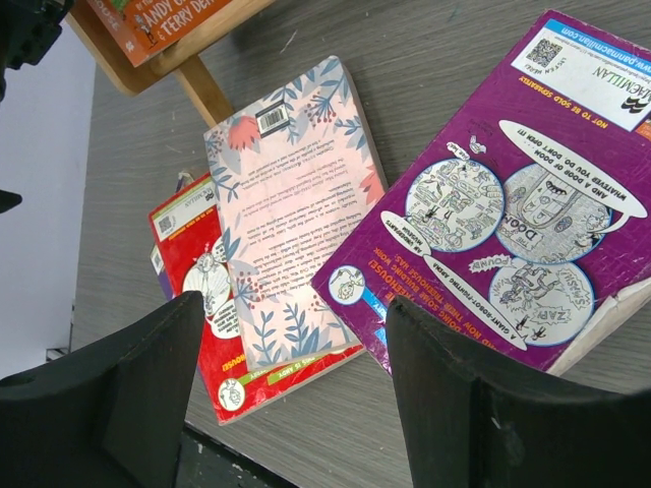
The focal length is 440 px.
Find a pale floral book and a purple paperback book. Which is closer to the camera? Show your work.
Pale floral book: pixel (292, 158), depth ~ 31.9 cm
Purple paperback book: pixel (544, 219), depth ~ 21.1 cm
Compare the depths: 21.1 < 31.9
Closer to the camera: purple paperback book
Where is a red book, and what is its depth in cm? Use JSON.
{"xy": [196, 251], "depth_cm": 36.7}
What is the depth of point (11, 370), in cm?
69.4
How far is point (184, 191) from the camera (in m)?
0.389
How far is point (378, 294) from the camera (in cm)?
24.8
